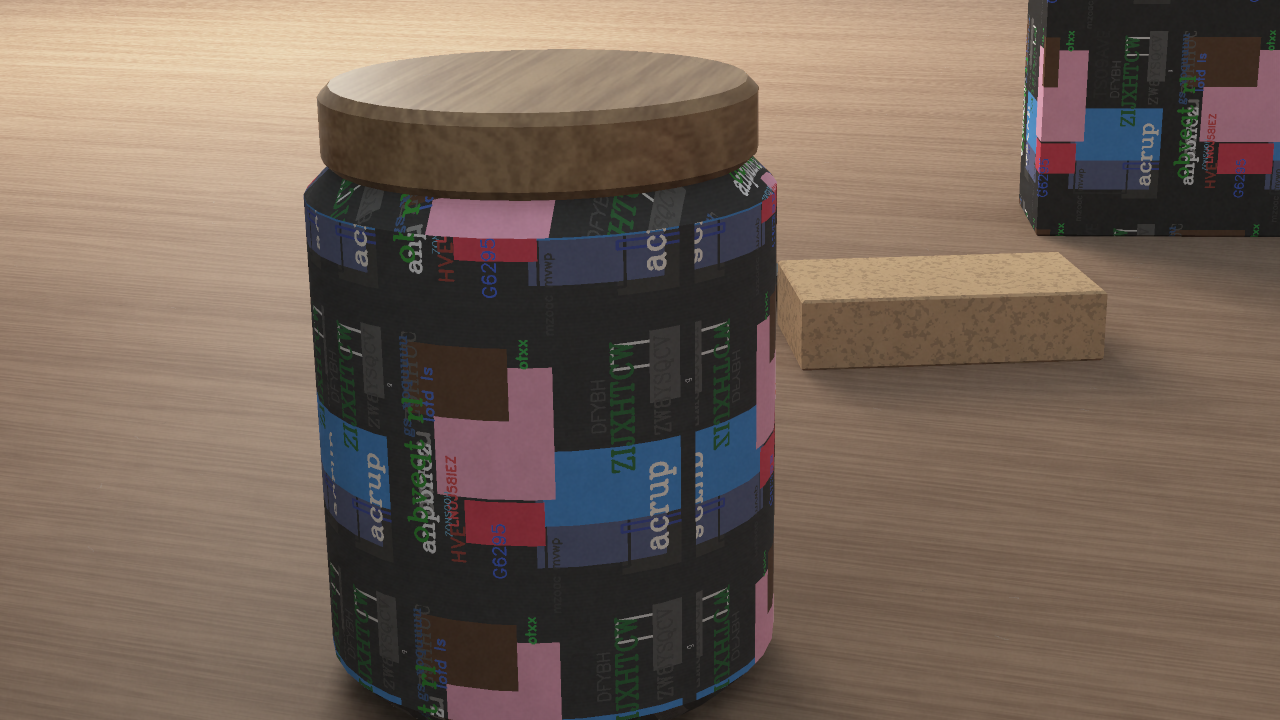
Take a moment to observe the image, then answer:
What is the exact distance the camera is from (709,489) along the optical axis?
33.9 centimetres

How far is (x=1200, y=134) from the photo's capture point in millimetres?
704

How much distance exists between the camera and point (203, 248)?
0.72 m

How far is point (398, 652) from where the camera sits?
1.131 ft

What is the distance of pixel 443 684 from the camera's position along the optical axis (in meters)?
0.34

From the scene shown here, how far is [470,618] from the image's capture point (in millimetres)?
335

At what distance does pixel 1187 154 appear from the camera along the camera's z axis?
706mm

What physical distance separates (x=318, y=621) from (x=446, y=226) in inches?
4.64

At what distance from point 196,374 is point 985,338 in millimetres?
236

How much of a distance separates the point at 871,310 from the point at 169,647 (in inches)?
9.75

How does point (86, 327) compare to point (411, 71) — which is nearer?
point (411, 71)

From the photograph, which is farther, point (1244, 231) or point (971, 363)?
point (1244, 231)

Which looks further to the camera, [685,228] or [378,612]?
[378,612]

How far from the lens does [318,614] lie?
15.78 inches

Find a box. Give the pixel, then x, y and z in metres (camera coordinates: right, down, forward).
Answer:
[939, 311], at (0.089, -0.014, 0.558)

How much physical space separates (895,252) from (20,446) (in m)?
0.33

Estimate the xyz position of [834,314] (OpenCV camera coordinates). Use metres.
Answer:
(0.057, -0.013, 0.556)

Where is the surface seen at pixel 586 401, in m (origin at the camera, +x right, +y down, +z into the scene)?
(-0.009, 0.007, 0.322)
